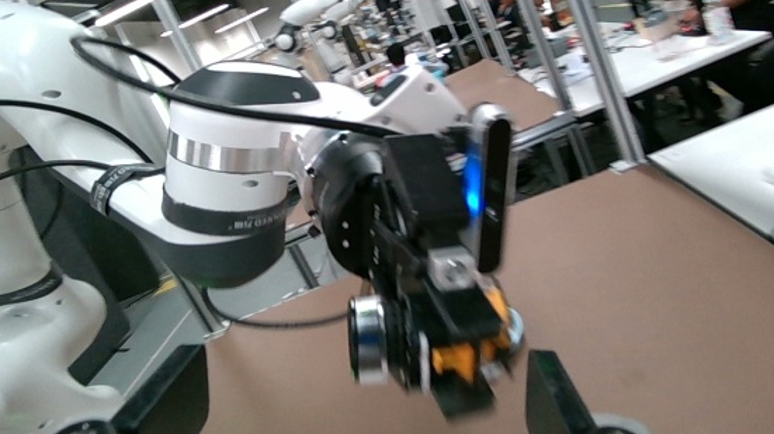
Measured left/right from the fingertips, the switch at column 468, row 354 sits 43 mm to the right.
The approach depth from the fingertips to the switch at column 468, row 354 is about 112 mm.
